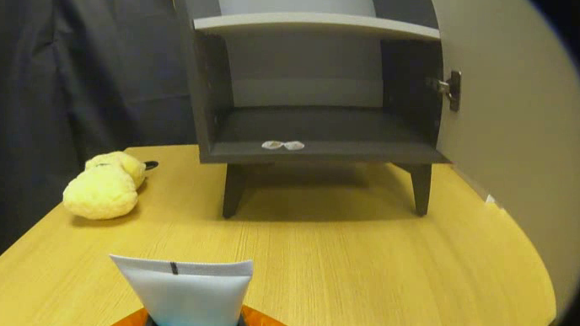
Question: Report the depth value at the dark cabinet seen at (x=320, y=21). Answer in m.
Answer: 0.333

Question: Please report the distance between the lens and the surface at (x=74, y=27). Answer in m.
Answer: 0.640

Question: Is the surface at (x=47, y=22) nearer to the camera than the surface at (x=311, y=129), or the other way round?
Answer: surface at (x=311, y=129)

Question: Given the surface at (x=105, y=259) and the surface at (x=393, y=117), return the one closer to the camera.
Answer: surface at (x=105, y=259)

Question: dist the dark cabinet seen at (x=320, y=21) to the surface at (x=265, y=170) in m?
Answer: 0.353

